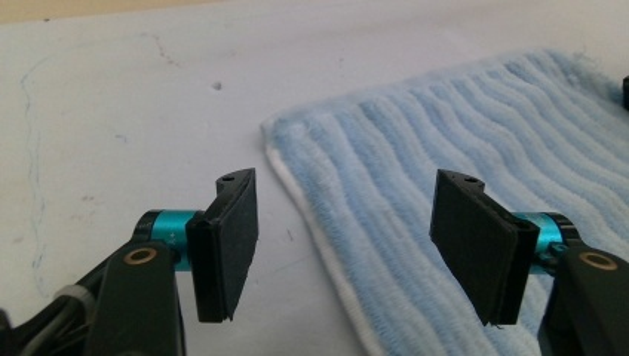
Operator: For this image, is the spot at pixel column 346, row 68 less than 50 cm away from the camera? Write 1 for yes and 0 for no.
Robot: 1
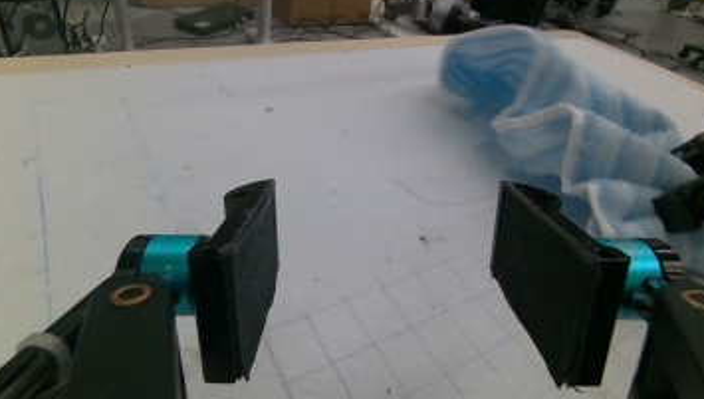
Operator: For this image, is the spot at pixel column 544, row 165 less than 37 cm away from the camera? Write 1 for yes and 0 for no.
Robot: 1
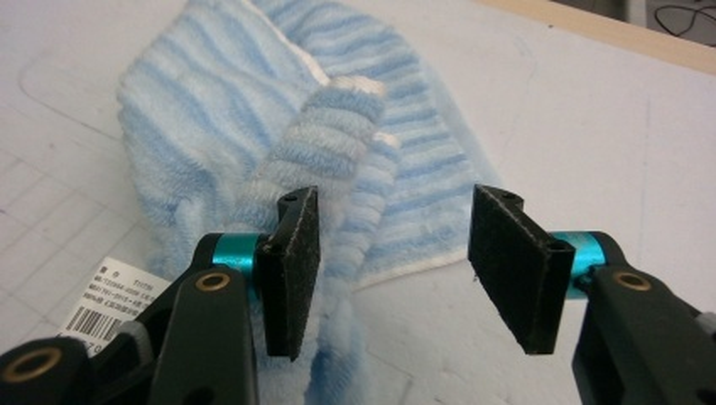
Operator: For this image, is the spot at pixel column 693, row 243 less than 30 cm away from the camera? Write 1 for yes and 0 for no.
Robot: 1
